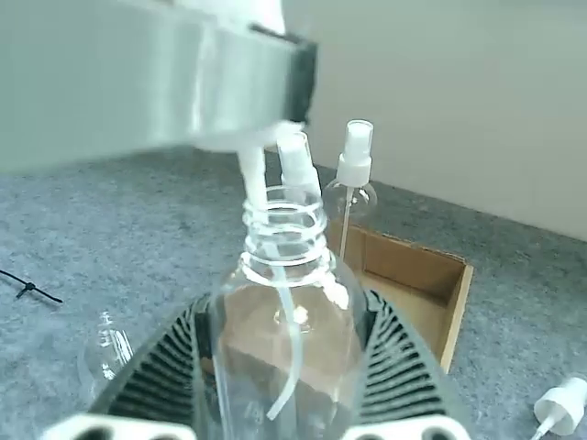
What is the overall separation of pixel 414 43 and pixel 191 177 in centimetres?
28.6

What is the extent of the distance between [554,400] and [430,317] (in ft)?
0.32

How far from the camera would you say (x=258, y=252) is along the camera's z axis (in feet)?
0.33

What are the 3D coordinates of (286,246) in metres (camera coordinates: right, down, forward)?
(-0.004, 0.006, 0.099)

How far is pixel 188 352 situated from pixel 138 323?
0.23 meters

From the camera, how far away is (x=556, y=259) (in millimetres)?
399

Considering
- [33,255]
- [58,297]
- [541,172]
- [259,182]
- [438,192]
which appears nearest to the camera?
[259,182]

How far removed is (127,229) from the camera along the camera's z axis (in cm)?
40.0

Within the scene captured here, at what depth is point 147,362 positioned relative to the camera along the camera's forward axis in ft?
0.29

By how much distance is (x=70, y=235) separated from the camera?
1.271 ft

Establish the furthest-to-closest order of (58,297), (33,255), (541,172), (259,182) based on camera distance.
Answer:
1. (541,172)
2. (33,255)
3. (58,297)
4. (259,182)

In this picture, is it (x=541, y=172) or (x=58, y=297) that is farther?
(x=541, y=172)

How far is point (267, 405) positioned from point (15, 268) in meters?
0.33

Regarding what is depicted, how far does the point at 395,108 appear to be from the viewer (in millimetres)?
453

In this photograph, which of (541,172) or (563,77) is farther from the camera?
(541,172)

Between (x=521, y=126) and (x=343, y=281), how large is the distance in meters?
0.38

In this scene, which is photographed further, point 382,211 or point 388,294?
point 382,211

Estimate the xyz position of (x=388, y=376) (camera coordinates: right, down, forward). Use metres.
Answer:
(0.018, 0.034, 0.089)

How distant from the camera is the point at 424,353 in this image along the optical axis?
0.09 m

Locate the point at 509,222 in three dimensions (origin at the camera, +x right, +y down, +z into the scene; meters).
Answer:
(0.223, 0.002, 0.451)

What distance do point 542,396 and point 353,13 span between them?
0.38m

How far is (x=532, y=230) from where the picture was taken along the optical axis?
17.31 inches

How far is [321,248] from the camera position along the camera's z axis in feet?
0.34
